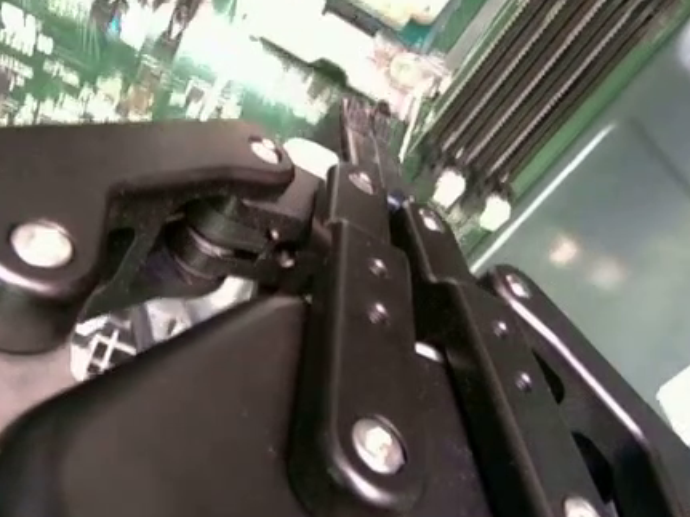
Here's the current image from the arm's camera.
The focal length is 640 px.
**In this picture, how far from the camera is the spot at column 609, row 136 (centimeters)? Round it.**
Depth: 22 cm.

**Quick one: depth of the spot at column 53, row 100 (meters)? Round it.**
The spot at column 53, row 100 sits about 0.22 m away.

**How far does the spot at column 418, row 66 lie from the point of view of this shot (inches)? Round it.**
Depth: 8 in.

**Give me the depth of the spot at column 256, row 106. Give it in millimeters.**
Around 219 mm.

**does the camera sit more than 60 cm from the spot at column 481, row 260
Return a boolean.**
false

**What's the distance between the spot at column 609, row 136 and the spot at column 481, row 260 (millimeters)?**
roughly 66 mm

